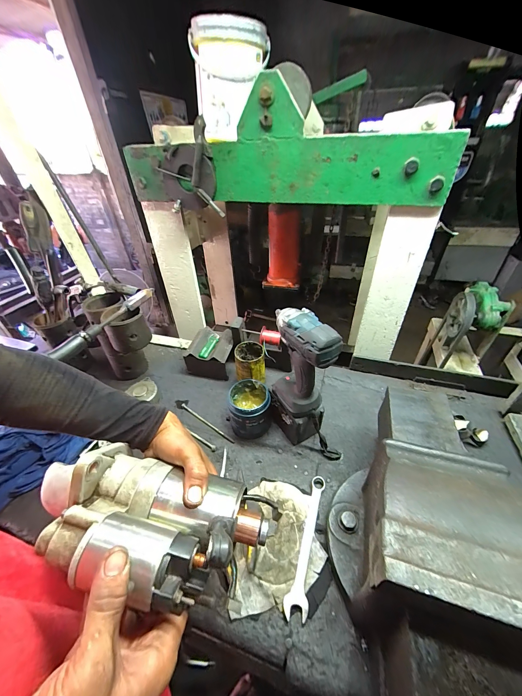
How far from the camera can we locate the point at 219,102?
585mm

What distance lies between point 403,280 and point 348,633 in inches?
27.13

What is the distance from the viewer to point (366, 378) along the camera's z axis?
72.3 cm

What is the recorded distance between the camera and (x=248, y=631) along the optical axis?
0.36 meters

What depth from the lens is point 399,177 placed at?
533mm

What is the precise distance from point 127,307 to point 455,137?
72.1cm

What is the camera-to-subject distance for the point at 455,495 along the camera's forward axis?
0.851 ft

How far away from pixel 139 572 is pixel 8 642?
114 mm

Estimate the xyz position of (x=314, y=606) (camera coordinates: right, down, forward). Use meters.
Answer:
(0.077, 0.372, 0.378)

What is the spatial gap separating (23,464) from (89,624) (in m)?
0.55

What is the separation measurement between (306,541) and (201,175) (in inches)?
31.09

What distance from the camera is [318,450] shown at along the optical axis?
1.868 ft

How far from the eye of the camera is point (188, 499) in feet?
0.85

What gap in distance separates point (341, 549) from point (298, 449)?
0.637 feet

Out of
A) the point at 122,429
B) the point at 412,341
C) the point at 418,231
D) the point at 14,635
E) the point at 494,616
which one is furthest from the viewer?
the point at 412,341

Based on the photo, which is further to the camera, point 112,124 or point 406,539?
point 112,124

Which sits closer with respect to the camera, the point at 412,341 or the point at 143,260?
the point at 143,260

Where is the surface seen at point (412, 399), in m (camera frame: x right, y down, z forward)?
(0.273, 0.093, 0.475)

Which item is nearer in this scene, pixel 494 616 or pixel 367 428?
pixel 494 616

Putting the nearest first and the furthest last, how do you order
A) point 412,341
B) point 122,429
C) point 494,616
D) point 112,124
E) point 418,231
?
point 494,616, point 122,429, point 418,231, point 112,124, point 412,341

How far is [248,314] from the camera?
1564 millimetres

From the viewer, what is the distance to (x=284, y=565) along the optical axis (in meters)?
0.41

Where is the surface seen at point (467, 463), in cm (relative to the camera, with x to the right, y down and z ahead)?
(26.9, 15.0, 34.4)
